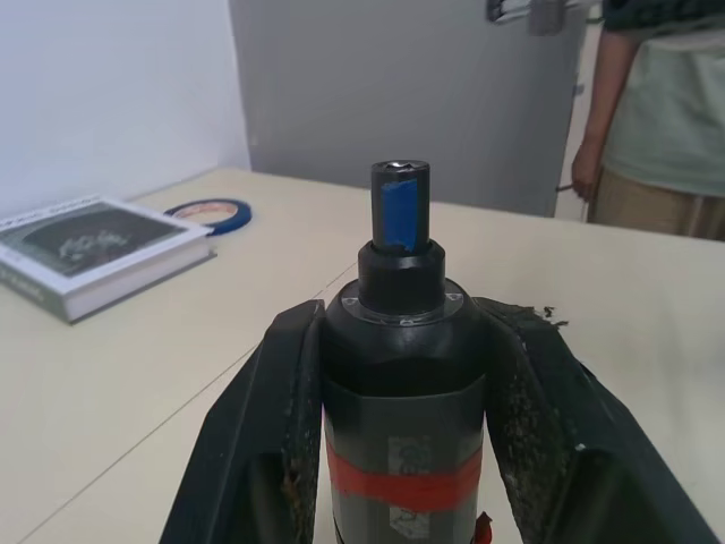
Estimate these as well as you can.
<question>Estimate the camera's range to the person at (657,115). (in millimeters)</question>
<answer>881</answer>
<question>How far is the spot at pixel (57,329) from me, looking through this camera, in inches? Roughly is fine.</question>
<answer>14</answer>
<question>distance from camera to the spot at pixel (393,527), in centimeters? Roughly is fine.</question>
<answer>9</answer>
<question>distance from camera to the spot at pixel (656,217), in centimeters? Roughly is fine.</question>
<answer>92</answer>
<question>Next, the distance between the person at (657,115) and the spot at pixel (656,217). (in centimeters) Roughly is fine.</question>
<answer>21</answer>
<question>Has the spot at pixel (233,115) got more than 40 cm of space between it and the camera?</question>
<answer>Yes.</answer>
